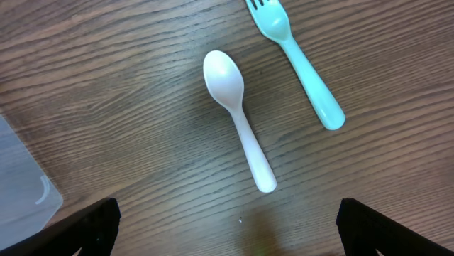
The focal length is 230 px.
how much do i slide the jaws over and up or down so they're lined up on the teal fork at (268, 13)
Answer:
Approximately 35 mm to the right and 77 mm up.
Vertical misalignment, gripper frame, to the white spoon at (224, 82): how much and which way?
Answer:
Roughly 23 mm up.
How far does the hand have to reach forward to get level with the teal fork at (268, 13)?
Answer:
It's 140 mm.
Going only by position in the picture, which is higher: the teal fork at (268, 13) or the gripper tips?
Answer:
The teal fork at (268, 13) is higher in the picture.
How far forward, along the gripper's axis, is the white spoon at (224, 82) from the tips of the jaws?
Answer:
It's 129 mm.
